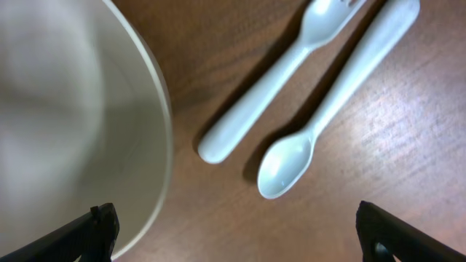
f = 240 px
Compute the depth of the white spoon near 285,163 in camera coordinates. Measure in cm. Format: JSON
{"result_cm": 17.4}
Gripper needs to go left or right to reach the white spoon near 285,163? Format: JSON
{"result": "right"}
